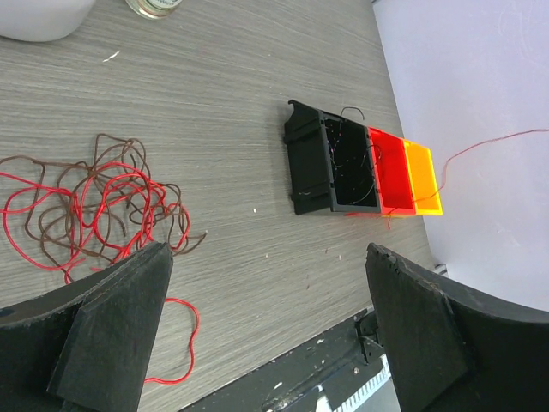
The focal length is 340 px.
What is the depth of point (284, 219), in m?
0.48
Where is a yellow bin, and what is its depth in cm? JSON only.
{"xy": [418, 154], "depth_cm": 70.1}
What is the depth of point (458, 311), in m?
0.08
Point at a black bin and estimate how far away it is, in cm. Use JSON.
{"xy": [319, 169], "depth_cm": 45.6}
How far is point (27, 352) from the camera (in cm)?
6.1
